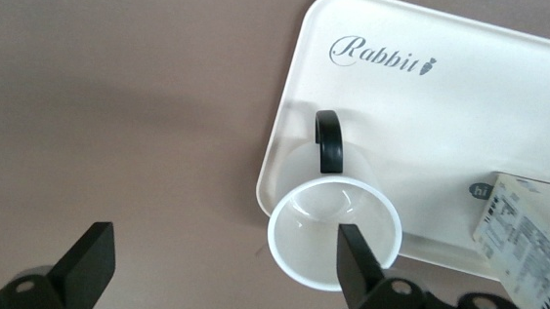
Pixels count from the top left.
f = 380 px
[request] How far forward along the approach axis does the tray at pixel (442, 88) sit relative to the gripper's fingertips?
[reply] ~16.3 centimetres.
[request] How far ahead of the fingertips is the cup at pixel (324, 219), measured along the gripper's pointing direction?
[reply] ~19.3 centimetres.
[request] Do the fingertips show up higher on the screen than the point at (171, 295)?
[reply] Yes.
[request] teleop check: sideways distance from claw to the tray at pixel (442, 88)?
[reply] 17.4 centimetres right.
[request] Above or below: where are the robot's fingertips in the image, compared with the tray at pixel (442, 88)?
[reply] Below.
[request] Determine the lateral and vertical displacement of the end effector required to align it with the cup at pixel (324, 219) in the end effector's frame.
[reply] 8.2 centimetres right / 6.9 centimetres down.
